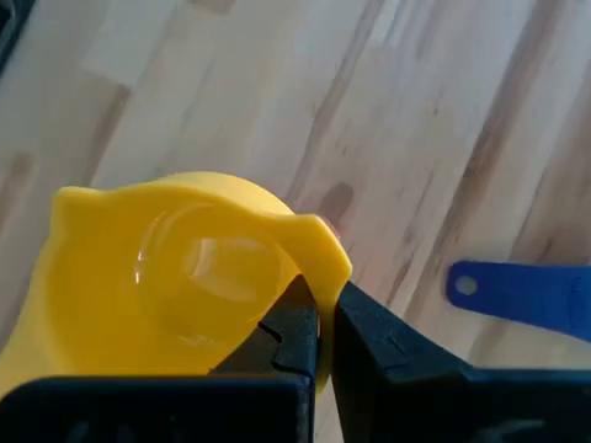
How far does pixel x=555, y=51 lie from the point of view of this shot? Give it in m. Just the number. 0.255
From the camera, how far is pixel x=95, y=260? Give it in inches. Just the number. 4.2
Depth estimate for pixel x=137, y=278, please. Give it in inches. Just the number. 4.7
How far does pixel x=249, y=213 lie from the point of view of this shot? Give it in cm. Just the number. 9.4
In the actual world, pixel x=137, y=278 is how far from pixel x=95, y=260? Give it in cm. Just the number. 1.7
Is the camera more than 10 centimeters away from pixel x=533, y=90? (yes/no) Yes
